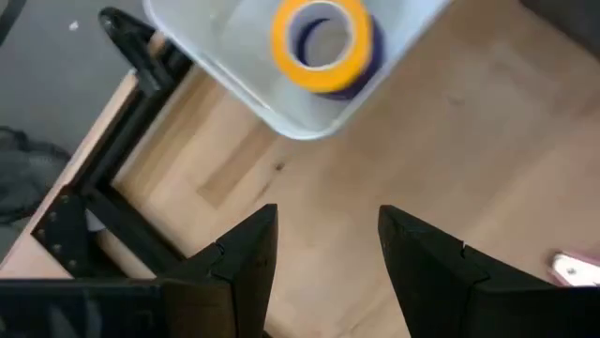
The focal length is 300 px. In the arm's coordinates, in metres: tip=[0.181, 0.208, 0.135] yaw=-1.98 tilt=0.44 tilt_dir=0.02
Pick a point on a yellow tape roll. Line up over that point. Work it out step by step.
Yellow tape roll: pixel (322, 42)
Where the gripper would land: (348, 203)
Offset right in the image ~ -0.013 m
Offset up in the image ~ 0.106 m
Image right, in the arm's axes = (cos(yaw), sin(yaw)) = (cos(-1.98), sin(-1.98)) = (-0.398, -0.917)
Image up, in the arm's axes = (-sin(yaw), cos(yaw)) = (0.917, -0.398)
Move = offset right * image right + offset up * image up = -0.013 * (-0.398, -0.917) + 0.106 * (0.917, -0.398) = (0.102, -0.030) m
New position = tip + move = (0.181, 0.208) + (0.102, -0.030) = (0.283, 0.178) m
Length of the move = sqrt(0.102**2 + (-0.030)**2) = 0.106 m
Lined up before moving (within 0.02 m)? 0.106 >= 0.02, so no
